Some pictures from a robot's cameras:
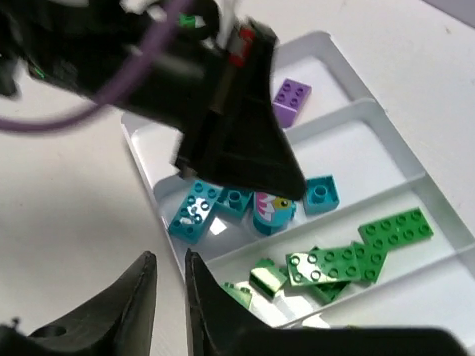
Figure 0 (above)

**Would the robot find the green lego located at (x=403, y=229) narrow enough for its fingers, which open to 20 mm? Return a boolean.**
False

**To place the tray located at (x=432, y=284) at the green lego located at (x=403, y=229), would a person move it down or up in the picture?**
Up.

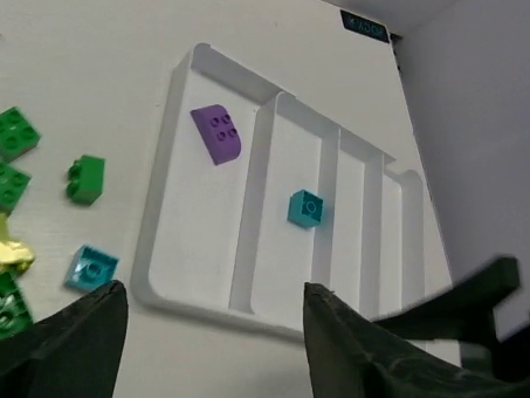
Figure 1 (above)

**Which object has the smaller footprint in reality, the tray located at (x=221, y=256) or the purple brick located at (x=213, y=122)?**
The purple brick.

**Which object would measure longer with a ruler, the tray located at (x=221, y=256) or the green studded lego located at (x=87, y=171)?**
The tray.

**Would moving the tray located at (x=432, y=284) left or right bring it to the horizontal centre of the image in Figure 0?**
Left.

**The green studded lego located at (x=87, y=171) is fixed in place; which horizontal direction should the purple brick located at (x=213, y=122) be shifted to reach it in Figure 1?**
Left.

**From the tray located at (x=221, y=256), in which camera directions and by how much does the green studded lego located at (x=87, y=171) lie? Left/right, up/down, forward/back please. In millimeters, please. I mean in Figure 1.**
109 mm left / 73 mm up / 87 mm back.

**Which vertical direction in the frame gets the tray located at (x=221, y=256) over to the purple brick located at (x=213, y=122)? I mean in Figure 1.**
Up.

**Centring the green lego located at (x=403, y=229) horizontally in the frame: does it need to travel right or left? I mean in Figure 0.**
Left.

